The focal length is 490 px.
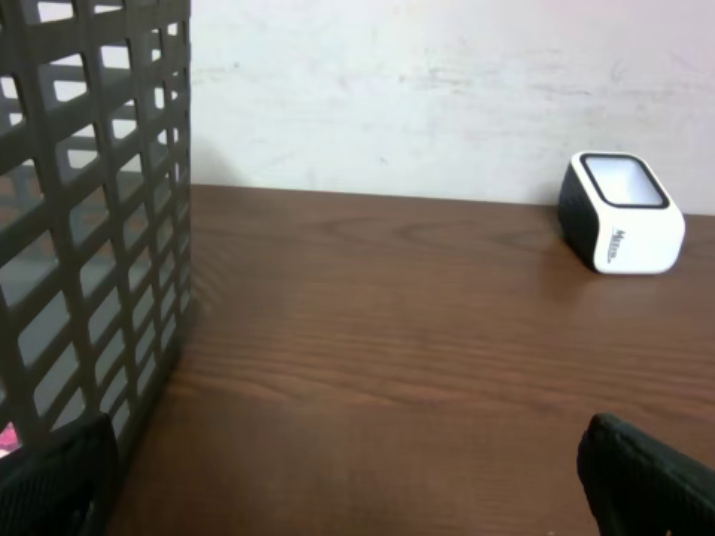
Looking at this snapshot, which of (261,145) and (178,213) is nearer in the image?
(178,213)

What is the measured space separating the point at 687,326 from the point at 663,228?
0.098 meters

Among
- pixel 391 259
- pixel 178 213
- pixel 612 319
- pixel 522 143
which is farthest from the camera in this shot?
pixel 522 143

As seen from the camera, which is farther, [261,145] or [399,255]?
[261,145]

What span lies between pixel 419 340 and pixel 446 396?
0.193 feet

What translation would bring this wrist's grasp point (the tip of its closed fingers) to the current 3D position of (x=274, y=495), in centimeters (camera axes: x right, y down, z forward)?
(-4.2, 9.0, 16.7)

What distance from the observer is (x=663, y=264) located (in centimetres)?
47.9

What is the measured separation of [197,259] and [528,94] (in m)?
0.408

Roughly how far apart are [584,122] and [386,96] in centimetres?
23.5

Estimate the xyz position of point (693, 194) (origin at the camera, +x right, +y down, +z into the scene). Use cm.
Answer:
(42.5, -9.3, 61.6)

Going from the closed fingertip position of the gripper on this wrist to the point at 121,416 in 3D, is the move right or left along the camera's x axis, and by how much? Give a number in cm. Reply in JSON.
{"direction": "left", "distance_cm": 12.1}

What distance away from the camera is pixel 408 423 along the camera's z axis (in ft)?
1.019

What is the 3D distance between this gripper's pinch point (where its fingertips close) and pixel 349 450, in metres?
0.209

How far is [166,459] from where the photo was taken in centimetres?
27.6

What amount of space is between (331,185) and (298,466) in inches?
15.82

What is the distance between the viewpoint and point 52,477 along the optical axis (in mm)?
75

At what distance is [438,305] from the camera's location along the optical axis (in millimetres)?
419

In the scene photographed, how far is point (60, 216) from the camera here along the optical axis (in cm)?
15.9

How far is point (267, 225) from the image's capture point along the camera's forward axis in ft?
1.719

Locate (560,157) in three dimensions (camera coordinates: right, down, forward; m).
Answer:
(0.247, -0.135, 0.592)

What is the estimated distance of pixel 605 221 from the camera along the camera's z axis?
45.6 cm

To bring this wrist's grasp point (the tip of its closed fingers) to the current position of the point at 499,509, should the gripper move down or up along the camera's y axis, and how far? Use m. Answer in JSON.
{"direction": "down", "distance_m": 0.099}

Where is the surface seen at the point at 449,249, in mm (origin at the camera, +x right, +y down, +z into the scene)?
(95, -19, 505)

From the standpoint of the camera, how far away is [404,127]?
0.577 metres

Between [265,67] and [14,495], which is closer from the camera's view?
[14,495]

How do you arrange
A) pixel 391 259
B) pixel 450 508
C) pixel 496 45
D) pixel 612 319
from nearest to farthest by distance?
pixel 450 508 < pixel 612 319 < pixel 391 259 < pixel 496 45

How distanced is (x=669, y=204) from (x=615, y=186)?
50 mm
